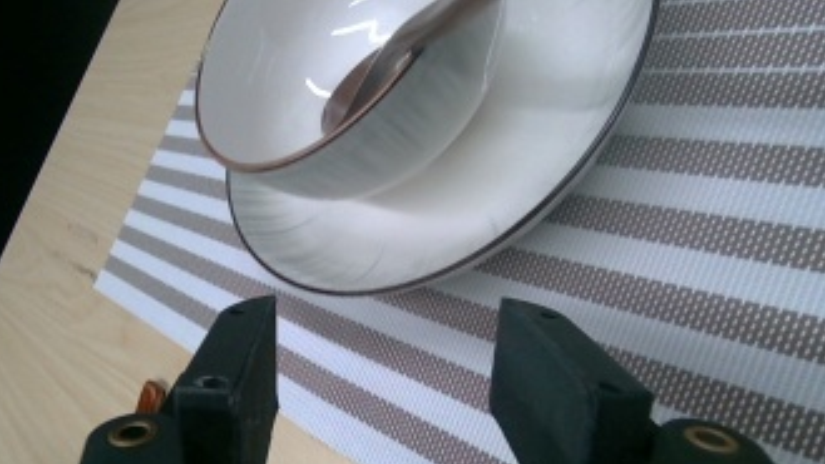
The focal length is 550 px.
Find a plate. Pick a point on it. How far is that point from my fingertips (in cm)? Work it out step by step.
Where the fingertips would meet: at (375, 330), depth ≈ 11.2 cm
Plate: at (379, 242), depth ≈ 21.7 cm
Ahead = object depth - fingertip depth = 21.7 - 11.2 = 10.5 cm
Right of the fingertips ≈ 1.0 cm
Down from the fingertips ≈ -2.9 cm
Distance = √(ahead² + right² + down²) = √(10.5² + 1.0² + (-2.9)²) = 10.9 cm
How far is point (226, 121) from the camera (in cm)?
20.8
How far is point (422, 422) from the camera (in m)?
0.192
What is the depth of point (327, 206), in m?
0.243
